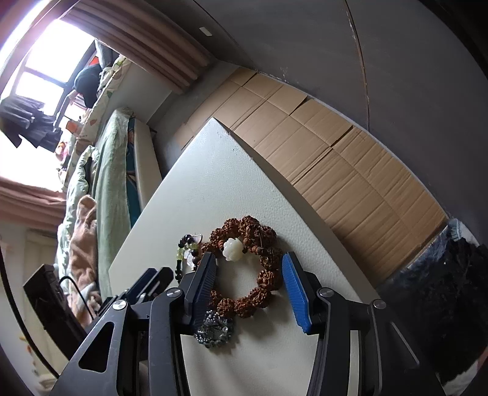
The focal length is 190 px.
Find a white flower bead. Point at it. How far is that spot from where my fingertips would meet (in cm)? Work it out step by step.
Where the fingertips would meet: pixel (248, 261), depth ~ 12.9 cm
White flower bead: pixel (232, 246), depth ~ 14.7 cm
Ahead = object depth - fingertip depth = 14.7 - 12.9 = 1.8 cm
Right of the fingertips ~ -1.2 cm
Down from the fingertips ~ -0.7 cm
Total distance = sqrt(ahead**2 + right**2 + down**2) = sqrt(1.8**2 + (-1.2)**2 + (-0.7)**2) = 2.3 cm
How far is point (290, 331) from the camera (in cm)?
12.4
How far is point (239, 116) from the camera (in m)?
0.86
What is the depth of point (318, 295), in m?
0.07
